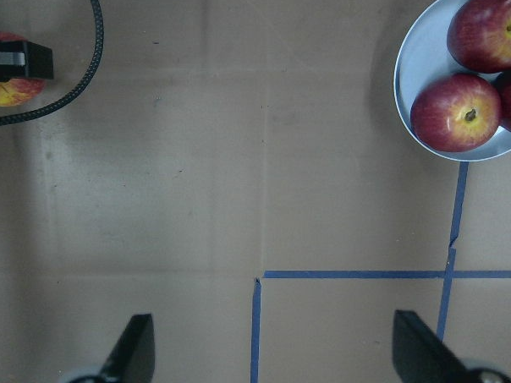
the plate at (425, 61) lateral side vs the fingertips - right
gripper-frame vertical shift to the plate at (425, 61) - 159 millimeters up
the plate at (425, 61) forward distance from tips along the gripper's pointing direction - 283 millimeters
